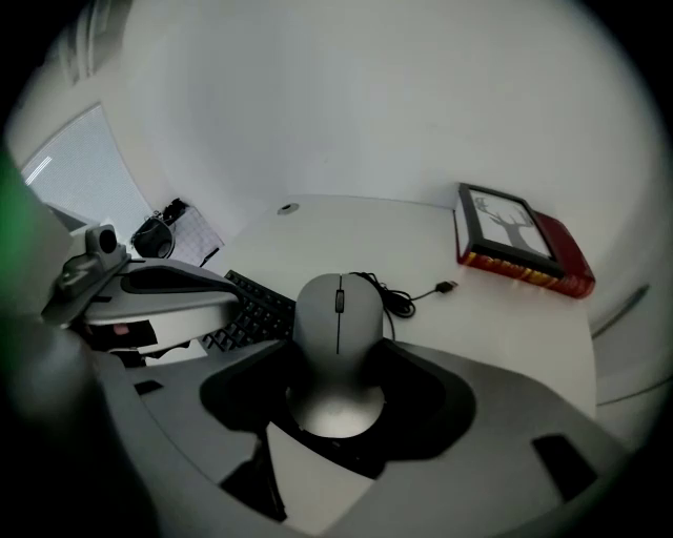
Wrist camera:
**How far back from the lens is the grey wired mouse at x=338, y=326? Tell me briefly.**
Maybe 94 mm.

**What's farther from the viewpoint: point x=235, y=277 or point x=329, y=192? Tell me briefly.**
Point x=329, y=192 is further.

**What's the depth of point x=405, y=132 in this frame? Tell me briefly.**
The camera is 238 mm from point x=405, y=132.

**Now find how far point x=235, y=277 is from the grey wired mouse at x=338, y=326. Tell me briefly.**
They're about 240 mm apart.

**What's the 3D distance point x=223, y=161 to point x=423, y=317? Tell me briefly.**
Roughly 852 mm in a straight line.

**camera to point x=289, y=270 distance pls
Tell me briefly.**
I'd say 267 mm.

